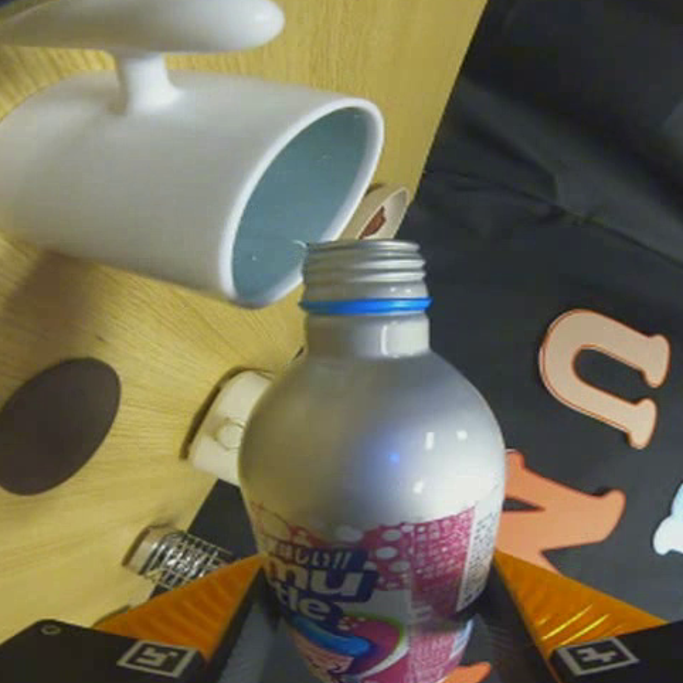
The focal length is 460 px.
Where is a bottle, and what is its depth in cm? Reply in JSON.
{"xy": [370, 444], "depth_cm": 9.2}
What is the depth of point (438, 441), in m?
0.095
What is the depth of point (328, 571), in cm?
9.9
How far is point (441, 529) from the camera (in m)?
0.096
